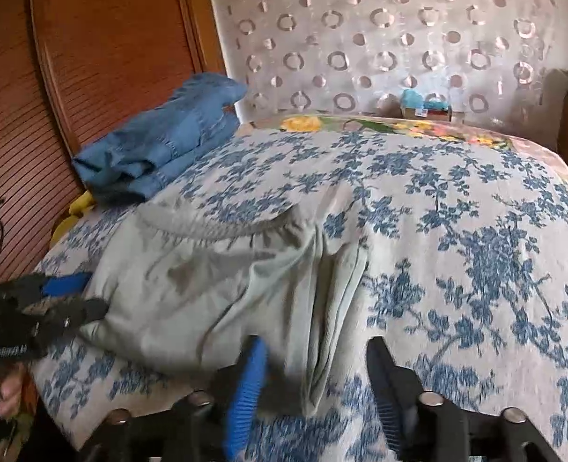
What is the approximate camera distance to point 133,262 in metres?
0.230

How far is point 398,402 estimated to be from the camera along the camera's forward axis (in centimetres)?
6.8

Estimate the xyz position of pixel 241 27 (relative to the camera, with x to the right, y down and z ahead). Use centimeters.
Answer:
(-34.8, -152.9, 183.2)

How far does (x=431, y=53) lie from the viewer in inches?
58.38

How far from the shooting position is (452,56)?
1428mm

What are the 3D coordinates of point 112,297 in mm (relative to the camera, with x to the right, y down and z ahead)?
(-136, 46, 203)

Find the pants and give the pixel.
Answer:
(224, 280)

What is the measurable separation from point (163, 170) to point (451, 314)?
1.244 feet

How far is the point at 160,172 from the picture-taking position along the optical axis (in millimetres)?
385

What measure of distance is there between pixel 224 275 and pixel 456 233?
176 mm

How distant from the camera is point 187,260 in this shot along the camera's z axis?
21.9 cm

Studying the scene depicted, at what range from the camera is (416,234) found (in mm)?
214

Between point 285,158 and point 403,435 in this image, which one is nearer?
point 403,435

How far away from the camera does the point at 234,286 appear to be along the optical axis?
0.181m

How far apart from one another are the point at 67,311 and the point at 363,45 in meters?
2.045

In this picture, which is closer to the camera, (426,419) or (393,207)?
(426,419)

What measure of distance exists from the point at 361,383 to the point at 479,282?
106 mm

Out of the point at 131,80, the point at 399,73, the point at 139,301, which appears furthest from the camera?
the point at 399,73
